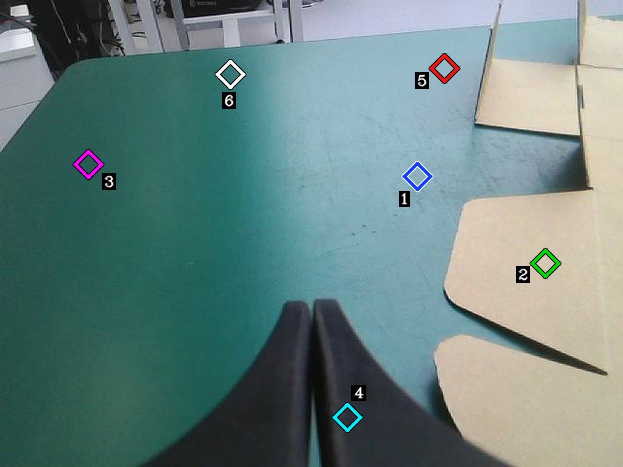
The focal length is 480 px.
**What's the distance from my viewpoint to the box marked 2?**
The box marked 2 sits about 14.0 inches away.

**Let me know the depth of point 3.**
Roughly 19.6 inches.

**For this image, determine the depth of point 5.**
Looks like 24.5 inches.

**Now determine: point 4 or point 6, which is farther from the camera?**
That's point 6.

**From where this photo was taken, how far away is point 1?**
Maybe 17.6 inches.

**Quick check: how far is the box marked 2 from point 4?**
Somewhere around 13.1 inches.

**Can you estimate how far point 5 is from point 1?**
Straight line: 9.6 inches.

